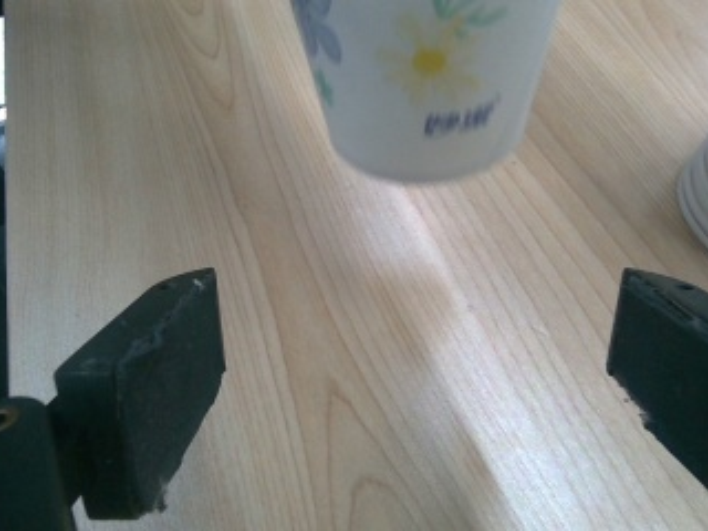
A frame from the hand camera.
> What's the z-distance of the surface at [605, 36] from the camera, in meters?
Its depth is about 0.245 meters.
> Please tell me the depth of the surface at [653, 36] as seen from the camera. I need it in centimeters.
About 24.4 centimeters from the camera.
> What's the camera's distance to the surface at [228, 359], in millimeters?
I'd estimate 166 millimeters.
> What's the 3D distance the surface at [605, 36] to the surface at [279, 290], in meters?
They're about 0.215 meters apart.
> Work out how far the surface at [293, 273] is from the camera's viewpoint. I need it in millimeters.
The camera is 181 millimeters from the surface at [293, 273].
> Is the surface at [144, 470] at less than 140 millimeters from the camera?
yes
